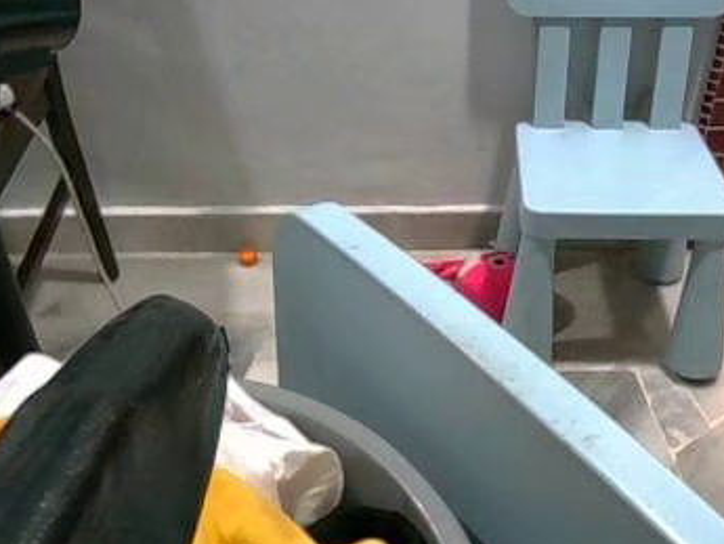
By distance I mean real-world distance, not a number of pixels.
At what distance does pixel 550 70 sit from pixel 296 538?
1.119 m

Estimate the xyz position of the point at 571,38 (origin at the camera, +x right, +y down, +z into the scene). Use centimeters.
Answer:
(32.0, -35.5, 129.6)

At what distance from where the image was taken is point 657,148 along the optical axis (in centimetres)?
127.0

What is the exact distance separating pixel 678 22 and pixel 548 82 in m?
0.210

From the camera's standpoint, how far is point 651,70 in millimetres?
1312

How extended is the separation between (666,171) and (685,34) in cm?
21.9

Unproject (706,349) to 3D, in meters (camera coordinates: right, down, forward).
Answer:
(0.510, 0.115, 1.227)

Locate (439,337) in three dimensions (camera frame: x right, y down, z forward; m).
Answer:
(0.037, 0.031, 0.406)

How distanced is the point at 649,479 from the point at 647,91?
3.655 ft

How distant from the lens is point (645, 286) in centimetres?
144.6

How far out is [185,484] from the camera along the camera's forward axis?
0.090m

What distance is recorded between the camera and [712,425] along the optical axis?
3.931ft

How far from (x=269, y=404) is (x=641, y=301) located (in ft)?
3.565

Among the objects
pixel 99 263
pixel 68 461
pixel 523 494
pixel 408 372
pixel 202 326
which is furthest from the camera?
pixel 99 263

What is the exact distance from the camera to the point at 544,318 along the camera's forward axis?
1.232m

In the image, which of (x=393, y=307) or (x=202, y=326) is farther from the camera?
(x=393, y=307)

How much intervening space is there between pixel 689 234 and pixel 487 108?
1.374ft

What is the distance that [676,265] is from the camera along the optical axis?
144.6 cm

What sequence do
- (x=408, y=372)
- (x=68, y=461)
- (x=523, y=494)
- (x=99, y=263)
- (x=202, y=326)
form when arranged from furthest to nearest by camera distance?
(x=99, y=263) → (x=408, y=372) → (x=523, y=494) → (x=202, y=326) → (x=68, y=461)

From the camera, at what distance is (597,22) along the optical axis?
128.1cm

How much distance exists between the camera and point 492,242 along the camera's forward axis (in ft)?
5.056

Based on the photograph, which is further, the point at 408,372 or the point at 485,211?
the point at 485,211
